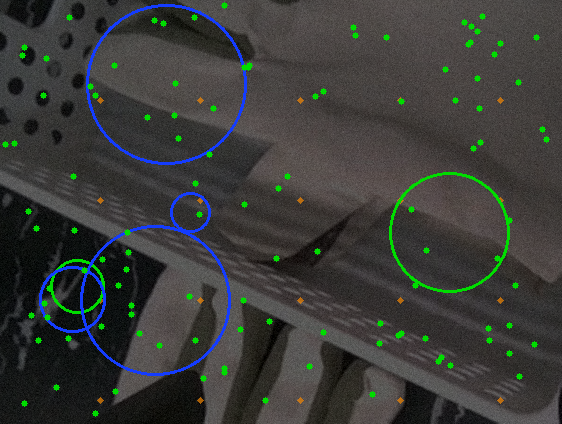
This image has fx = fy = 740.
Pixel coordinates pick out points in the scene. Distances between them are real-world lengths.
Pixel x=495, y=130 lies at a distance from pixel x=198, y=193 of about 15 centimeters.
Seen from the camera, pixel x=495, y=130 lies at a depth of 29 centimeters.
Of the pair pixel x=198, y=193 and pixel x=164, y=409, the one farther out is pixel x=198, y=193.
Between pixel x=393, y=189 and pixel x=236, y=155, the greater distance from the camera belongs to pixel x=236, y=155.
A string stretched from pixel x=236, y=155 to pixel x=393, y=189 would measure 9 centimeters.
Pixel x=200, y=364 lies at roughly 34 centimeters from the camera.
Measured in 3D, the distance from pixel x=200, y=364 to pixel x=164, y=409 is 22 centimeters.
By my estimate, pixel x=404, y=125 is 31 centimeters from the camera.
